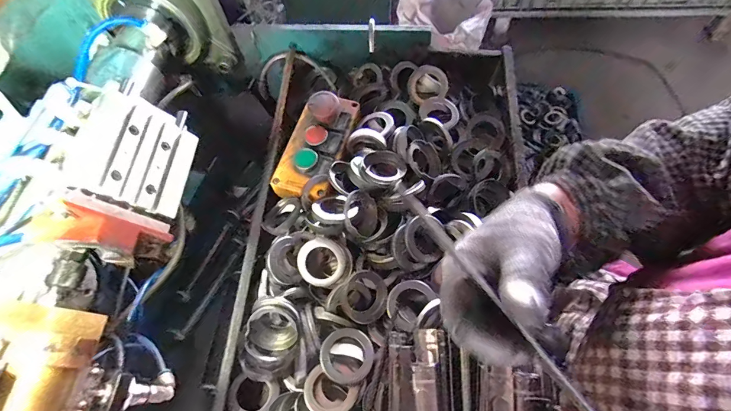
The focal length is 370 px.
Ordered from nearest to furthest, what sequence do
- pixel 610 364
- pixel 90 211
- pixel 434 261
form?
pixel 610 364 → pixel 90 211 → pixel 434 261

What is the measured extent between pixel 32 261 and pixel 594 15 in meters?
1.697

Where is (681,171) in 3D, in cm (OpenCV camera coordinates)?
(23.3, -2.5, 27.4)

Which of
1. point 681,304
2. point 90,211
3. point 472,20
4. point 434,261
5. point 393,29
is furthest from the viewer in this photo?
point 472,20

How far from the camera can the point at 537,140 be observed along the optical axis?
42.56 inches

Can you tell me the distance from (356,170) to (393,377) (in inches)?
9.09

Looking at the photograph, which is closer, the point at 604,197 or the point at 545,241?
the point at 545,241

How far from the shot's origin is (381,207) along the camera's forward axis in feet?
1.432

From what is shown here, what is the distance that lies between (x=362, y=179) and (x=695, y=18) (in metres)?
1.677

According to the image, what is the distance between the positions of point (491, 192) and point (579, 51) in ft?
4.512

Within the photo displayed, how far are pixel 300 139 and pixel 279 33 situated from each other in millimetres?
205

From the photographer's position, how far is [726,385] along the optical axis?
0.184 meters

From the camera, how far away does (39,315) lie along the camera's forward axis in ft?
0.947

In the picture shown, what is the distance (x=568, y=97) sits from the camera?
1199 millimetres

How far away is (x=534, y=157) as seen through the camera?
1.071m

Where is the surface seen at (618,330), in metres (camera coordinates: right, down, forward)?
(0.169, 0.084, 0.248)

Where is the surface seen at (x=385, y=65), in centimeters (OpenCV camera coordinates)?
(3.2, -22.0, 58.3)

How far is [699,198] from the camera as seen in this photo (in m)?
0.270

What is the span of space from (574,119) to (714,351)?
3.559ft

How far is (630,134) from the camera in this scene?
0.316 m

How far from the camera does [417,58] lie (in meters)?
0.556

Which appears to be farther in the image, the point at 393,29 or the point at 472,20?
the point at 472,20

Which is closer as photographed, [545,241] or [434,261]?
[545,241]
